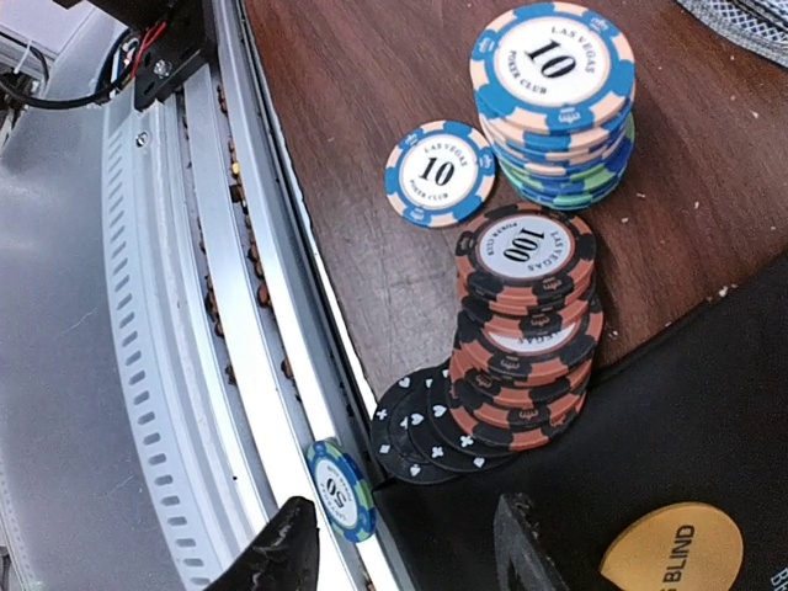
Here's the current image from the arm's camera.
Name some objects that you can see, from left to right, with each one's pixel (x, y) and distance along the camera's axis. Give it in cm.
1. silver metal rail: [334, 393], 14.7 cm
2. green blue poker chip: [345, 495], 13.0 cm
3. black poker chip: [397, 453], 11.8 cm
4. black poker chip: [424, 436], 11.4 cm
5. black poker chip: [438, 414], 11.5 cm
6. green blue poker chip: [441, 174], 13.8 cm
7. green blue poker chip: [543, 68], 8.4 cm
8. green blue poker chip: [580, 201], 10.5 cm
9. black mat: [699, 413], 9.3 cm

